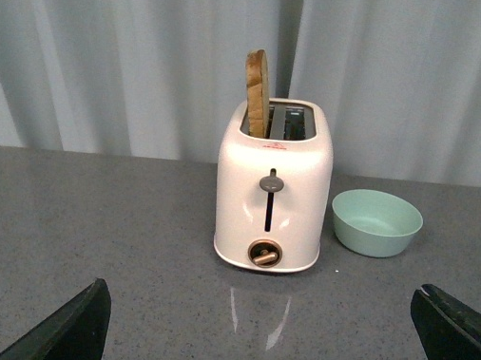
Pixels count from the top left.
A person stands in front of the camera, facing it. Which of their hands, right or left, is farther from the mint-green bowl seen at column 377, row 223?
right
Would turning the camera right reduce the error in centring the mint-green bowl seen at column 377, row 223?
yes
